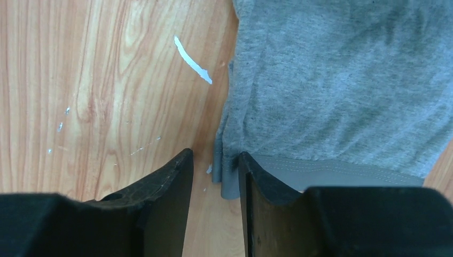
1. Should the TCP slide left or right to align with the fabric at (338,112)?
Right
2. What is the forward (approach-axis) distance from the jaw tips to the fabric at (338,112)? Roughly is fine.
26 millimetres
